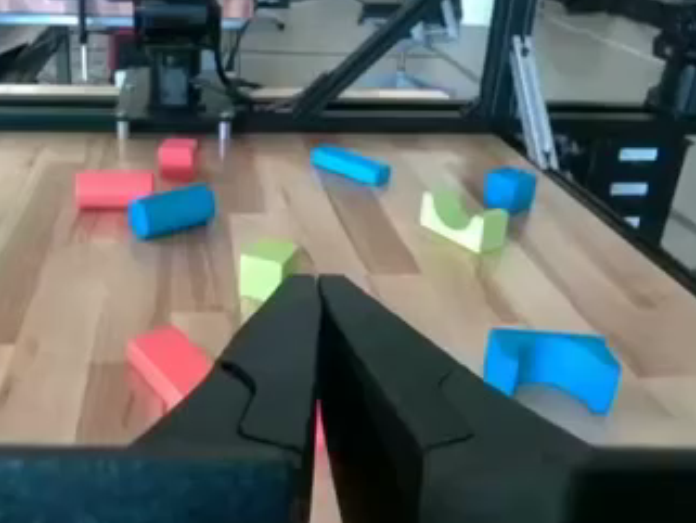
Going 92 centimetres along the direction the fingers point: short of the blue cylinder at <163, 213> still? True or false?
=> false
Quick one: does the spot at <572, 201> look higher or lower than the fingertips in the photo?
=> higher
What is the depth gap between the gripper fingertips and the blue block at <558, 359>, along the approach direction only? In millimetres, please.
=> 226
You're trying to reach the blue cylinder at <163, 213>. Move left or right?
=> left
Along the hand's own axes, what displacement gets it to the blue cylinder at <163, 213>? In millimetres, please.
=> left by 85; down by 138; forward by 383
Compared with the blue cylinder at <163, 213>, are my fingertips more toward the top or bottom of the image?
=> bottom
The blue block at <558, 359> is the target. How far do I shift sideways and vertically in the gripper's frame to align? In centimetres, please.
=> right by 14.7; down by 15.8
